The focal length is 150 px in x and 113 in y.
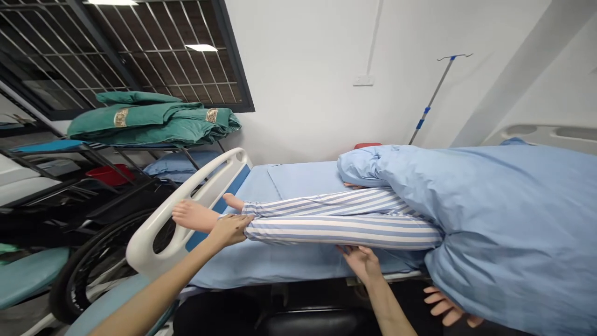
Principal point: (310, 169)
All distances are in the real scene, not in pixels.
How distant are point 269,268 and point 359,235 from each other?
0.355 meters

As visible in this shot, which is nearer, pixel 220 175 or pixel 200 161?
pixel 220 175

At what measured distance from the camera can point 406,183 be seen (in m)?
0.530

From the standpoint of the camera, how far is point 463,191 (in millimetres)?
398

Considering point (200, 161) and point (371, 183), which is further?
point (200, 161)

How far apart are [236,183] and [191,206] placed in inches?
20.76

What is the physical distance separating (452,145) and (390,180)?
1352 mm

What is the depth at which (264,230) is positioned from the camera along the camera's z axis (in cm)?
39.8

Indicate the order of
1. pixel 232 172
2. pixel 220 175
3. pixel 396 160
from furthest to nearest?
pixel 232 172 > pixel 220 175 > pixel 396 160

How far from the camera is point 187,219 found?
0.365 m

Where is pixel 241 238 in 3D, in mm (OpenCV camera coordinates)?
(-181, 243, 383)

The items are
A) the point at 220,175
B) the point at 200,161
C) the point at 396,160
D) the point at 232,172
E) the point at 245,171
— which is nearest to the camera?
the point at 396,160

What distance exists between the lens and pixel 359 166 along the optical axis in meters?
0.754

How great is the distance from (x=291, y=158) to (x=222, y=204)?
2.782ft

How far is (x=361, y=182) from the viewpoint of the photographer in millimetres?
804

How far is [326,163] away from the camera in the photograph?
1187 millimetres

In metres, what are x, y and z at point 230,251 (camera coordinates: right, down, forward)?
(-0.308, 0.422, 0.562)

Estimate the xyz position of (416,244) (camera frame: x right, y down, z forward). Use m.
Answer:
(0.323, 0.301, 0.438)

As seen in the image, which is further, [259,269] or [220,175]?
[220,175]

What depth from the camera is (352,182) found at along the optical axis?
2.882ft

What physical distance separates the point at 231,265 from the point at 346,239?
1.424ft

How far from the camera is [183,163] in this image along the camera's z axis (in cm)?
130.1

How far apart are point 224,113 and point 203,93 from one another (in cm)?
54.1
